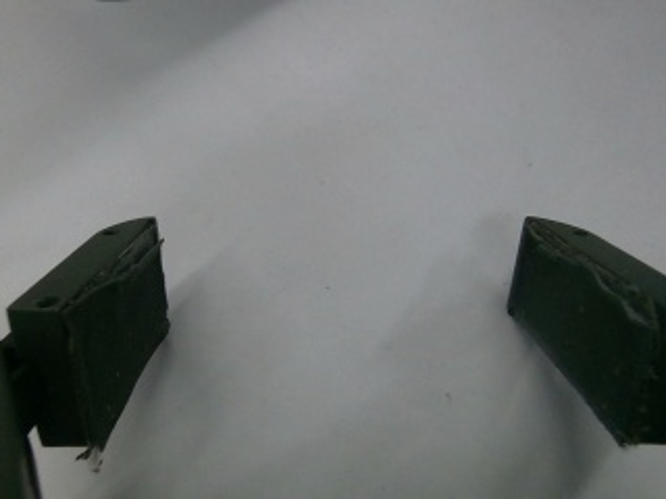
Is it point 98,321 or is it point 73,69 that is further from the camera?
point 73,69

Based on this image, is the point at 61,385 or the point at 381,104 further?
the point at 381,104

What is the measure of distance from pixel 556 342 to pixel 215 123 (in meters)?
0.10

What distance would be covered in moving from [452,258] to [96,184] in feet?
0.32

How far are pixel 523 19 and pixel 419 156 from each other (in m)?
0.07

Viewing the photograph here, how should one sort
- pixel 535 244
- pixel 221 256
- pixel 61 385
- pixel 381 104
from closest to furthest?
pixel 61 385 < pixel 535 244 < pixel 221 256 < pixel 381 104

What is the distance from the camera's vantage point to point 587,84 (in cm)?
13.5

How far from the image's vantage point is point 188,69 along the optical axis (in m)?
0.14

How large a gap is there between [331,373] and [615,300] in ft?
0.18

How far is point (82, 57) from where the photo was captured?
14.3 centimetres

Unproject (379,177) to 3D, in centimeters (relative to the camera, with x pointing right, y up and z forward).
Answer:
(1.2, 1.9, 12.1)

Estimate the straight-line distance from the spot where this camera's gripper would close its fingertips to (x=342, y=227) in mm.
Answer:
8

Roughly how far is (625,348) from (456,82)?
0.305 ft

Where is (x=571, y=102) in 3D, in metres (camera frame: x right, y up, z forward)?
(0.068, 0.042, 0.132)

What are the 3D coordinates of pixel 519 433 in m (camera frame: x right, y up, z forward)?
(0.037, -0.037, 0.093)

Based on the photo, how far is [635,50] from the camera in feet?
0.46

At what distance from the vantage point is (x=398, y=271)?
0.357 feet

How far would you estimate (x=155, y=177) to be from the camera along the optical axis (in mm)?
122

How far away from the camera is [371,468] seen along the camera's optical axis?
9.0 centimetres

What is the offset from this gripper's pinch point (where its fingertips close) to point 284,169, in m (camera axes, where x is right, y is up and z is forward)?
(-0.018, 0.024, 0.010)

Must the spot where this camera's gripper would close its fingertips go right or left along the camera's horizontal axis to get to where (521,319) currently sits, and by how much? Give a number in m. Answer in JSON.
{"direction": "right", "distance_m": 0.036}

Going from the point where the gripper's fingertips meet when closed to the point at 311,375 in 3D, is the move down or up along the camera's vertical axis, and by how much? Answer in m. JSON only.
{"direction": "down", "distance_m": 0.025}

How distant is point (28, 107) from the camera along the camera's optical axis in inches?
5.29

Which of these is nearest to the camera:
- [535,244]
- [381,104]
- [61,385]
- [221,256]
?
[61,385]

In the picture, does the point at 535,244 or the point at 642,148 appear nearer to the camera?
the point at 535,244

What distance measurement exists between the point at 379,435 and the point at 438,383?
1.7cm

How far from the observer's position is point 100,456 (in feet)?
0.29
